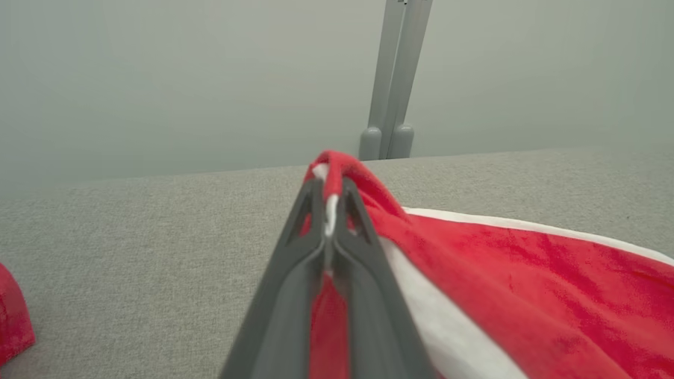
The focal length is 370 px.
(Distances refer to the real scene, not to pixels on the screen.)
How far is pixel (516, 83) to pixel (372, 288)? No need to be exact. Tell me briefly. -> I get 74 cm.
How far away from the viewer does pixel (372, 288) sit? No need to be exact. Tell me briefly. -> Around 7 cm.
Next, the distance between pixel (637, 236) and pixel (507, 229). No need to be exact. Tell me briefly. -> About 12 cm apart.
Would you say pixel (343, 267) or pixel (240, 92) is farther from the camera? Tell me briefly. -> Pixel (240, 92) is more distant.
